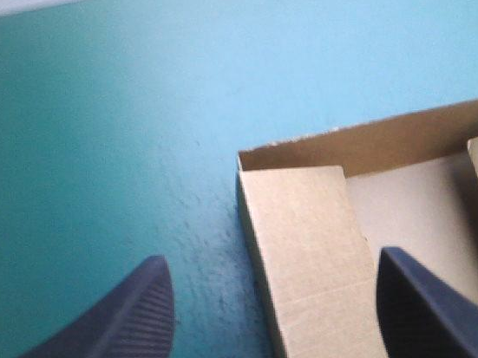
How far is the box at (328, 198) displaced sideways from the gripper fingers? Roughly is fine. Answer in a sentence.
Seen from the wrist camera, the box at (328, 198) is offset from the fingertips by 45 mm right.
how far do I still have to push forward to be even with the box at (328, 198)
Roughly is fine. Answer in a sentence.
The remaining forward travel before the fingers are even with the box at (328, 198) is 200 mm.
